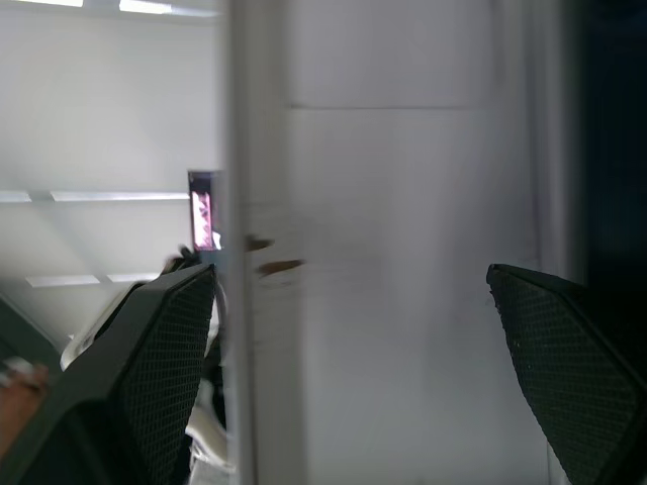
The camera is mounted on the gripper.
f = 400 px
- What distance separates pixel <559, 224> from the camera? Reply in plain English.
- Measured from the camera, pixel <559, 224> is 10.5 cm away.
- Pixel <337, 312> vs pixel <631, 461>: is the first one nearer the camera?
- Nope.
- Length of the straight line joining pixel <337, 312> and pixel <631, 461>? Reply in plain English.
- Taking depth into account, pixel <337, 312> and pixel <631, 461> are 6.5 cm apart.
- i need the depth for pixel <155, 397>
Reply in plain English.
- From the lens, pixel <155, 397> is about 6.4 cm away.
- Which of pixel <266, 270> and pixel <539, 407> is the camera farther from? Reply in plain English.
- When pixel <266, 270> and pixel <539, 407> are compared by camera distance, the farther is pixel <266, 270>.
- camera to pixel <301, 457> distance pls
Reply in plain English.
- The camera sees pixel <301, 457> at a depth of 10.6 cm.
